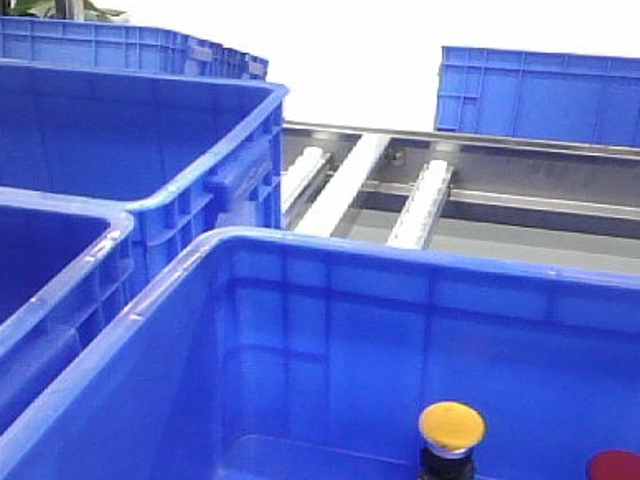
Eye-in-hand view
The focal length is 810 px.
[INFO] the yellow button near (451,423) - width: 0.038m
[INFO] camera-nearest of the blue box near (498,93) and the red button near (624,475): the red button
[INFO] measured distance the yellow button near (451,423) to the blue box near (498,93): 1.155m
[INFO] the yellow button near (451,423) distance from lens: 0.485m
